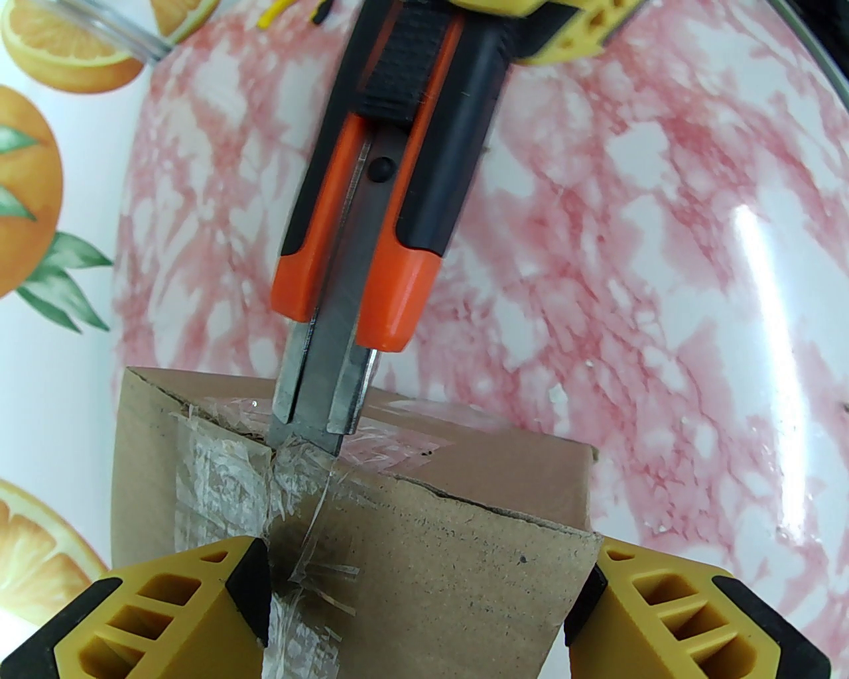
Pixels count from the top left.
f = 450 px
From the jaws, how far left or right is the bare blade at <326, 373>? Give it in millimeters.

Left by 11 mm.

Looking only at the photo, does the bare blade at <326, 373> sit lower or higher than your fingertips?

Higher.

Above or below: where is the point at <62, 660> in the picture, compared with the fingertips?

Below.

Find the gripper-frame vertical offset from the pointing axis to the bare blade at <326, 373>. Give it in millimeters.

Up by 39 mm.

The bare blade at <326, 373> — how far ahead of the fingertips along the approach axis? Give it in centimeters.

1.1 cm.

